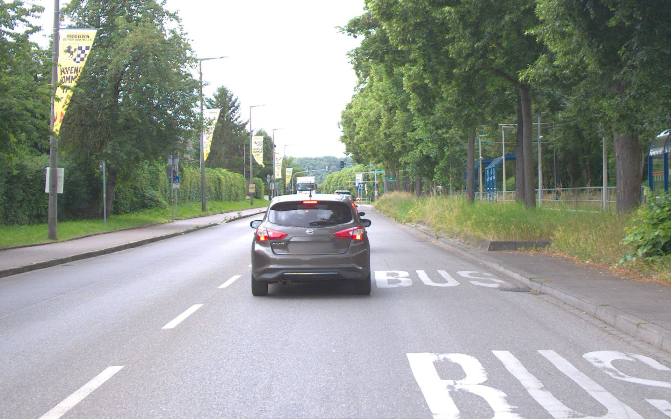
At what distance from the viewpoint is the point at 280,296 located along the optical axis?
17.7 metres

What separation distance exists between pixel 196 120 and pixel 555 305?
142ft

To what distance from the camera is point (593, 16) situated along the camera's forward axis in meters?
20.3

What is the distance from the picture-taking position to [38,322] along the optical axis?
1513 cm

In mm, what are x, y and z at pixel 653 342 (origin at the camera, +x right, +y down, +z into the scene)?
(3246, 1381, 12147)

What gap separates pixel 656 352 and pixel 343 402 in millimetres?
4091

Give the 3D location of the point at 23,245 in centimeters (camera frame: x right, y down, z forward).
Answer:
(-874, 113, 3378)

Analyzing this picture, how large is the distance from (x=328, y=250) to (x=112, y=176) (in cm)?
4610

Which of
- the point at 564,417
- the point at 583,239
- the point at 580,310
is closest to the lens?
the point at 564,417

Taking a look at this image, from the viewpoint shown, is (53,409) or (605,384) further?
(605,384)

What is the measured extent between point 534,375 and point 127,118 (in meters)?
48.1

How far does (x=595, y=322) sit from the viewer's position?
1419 cm

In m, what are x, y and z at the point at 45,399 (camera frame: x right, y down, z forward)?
(-2.18, 1.46, 9.06)

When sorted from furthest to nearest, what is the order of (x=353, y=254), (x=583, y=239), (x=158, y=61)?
(x=158, y=61) > (x=583, y=239) > (x=353, y=254)

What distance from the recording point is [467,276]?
21446 mm

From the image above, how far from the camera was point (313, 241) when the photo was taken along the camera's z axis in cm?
1678

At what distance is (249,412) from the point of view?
836 centimetres

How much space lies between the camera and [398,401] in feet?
29.1

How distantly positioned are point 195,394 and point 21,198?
3938 cm

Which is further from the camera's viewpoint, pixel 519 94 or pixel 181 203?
pixel 181 203

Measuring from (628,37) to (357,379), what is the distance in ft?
44.7

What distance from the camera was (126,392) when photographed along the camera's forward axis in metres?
9.27

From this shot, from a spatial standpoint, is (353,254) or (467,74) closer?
(353,254)
